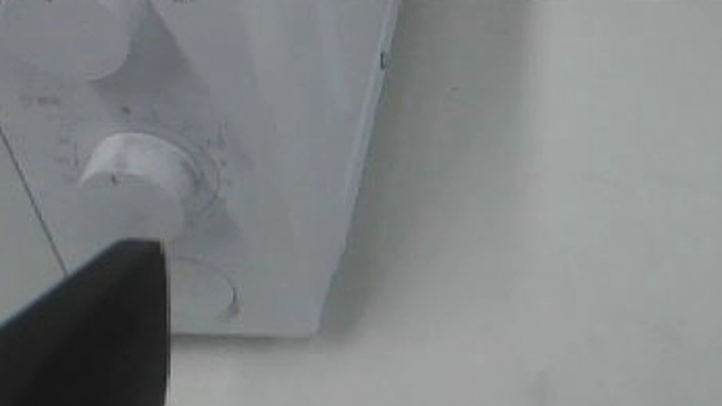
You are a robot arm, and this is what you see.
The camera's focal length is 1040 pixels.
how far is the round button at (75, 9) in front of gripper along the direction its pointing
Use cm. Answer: 18.1 cm
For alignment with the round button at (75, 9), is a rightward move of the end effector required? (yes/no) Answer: No
